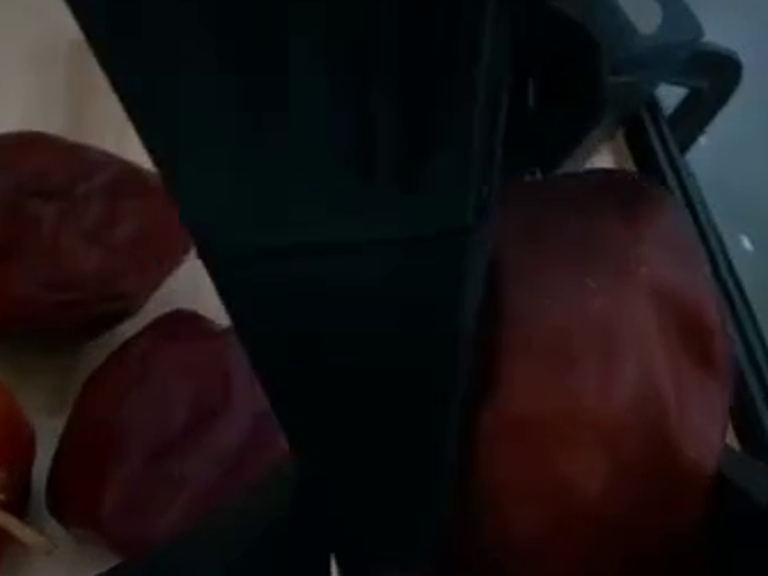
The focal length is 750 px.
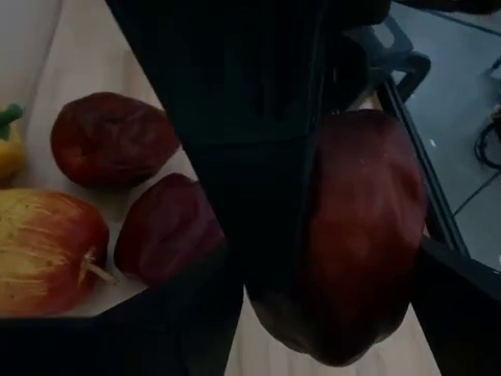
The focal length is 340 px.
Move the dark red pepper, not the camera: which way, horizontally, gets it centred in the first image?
right

